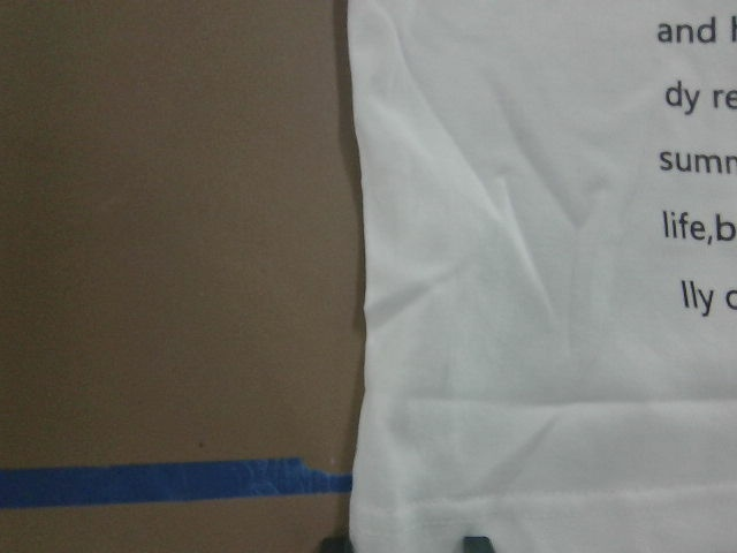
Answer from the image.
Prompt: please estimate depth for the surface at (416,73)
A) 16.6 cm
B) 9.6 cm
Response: A

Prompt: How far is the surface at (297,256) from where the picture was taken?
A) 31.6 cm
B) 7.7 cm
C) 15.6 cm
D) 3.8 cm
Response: C

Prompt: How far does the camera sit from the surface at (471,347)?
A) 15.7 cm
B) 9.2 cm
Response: A

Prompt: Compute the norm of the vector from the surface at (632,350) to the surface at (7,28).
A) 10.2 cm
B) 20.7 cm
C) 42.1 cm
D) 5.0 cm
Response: B

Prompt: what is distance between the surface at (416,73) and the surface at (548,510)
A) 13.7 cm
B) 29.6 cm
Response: A

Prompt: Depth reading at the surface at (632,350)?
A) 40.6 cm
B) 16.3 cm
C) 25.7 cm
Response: B

